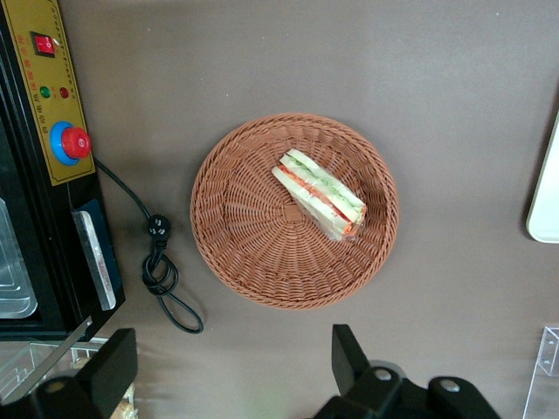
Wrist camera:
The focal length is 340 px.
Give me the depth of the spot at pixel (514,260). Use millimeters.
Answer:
538 mm
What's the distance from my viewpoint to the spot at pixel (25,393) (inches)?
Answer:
14.8 in
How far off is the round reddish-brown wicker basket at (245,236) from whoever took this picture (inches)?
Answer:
21.1 in
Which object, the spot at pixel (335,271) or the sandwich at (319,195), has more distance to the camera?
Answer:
The spot at pixel (335,271)
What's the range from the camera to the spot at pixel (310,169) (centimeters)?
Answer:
44.9 cm
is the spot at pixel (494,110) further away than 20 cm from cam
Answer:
Yes
